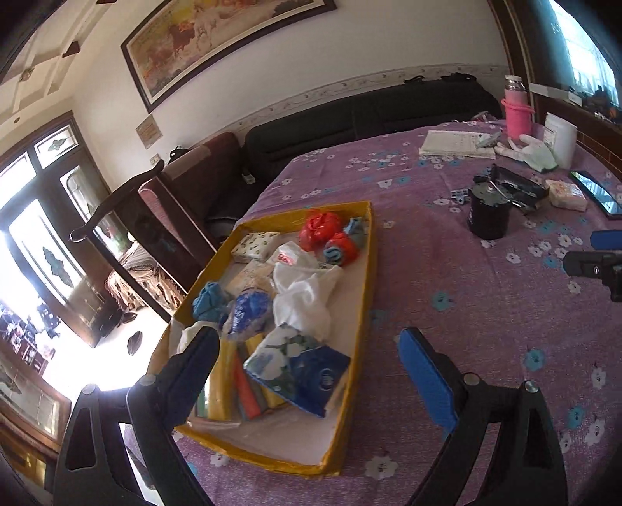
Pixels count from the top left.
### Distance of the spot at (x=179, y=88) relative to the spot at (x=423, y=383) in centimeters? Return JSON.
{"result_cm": 243.2}

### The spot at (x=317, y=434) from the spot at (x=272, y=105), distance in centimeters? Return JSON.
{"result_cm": 196.5}

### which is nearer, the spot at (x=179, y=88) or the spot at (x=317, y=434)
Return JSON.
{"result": "spot at (x=317, y=434)"}

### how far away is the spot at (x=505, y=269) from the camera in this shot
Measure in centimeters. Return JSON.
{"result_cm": 19.9}

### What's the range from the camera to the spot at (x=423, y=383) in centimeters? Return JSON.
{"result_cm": 7.8}

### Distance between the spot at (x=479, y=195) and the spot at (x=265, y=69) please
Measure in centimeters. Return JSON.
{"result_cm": 185.9}

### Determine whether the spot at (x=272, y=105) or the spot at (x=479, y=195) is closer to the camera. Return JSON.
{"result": "spot at (x=479, y=195)"}

